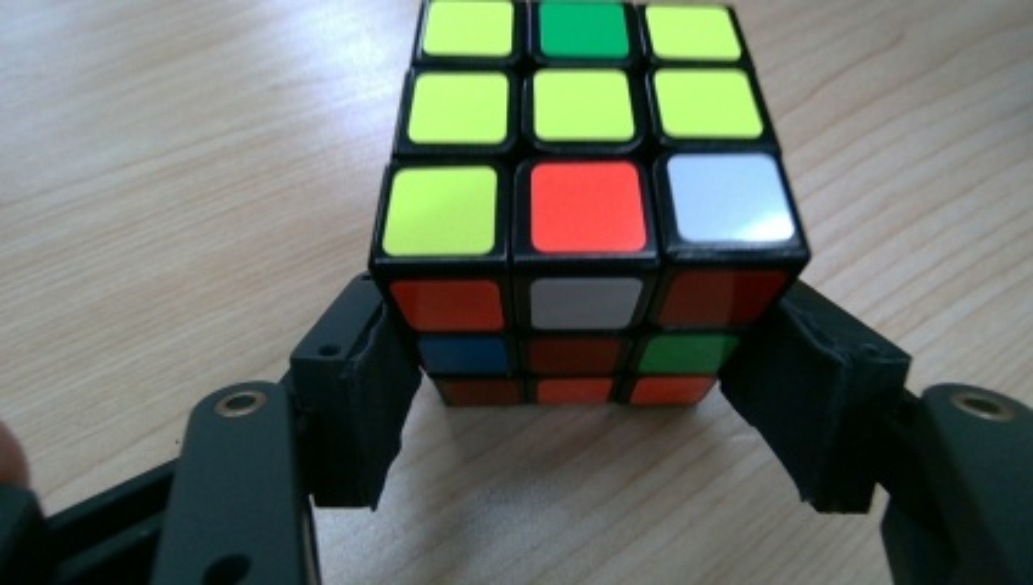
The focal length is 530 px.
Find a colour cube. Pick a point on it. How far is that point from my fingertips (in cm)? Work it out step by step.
Where the fingertips would meet: at (561, 327), depth ≈ 11.4 cm
Colour cube: at (590, 247), depth ≈ 6.1 cm
Forward = object depth − fingertip depth = 6.1 − 11.4 = -5.3 cm
Right of the fingertips ≈ -0.1 cm
Down from the fingertips ≈ -1.3 cm
Distance = √(forward² + right² + down²) = √((-5.3)² + (-0.1)² + (-1.3)²) = 5.5 cm
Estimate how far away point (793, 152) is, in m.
0.15
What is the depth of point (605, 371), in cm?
8.7
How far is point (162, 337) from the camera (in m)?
0.13
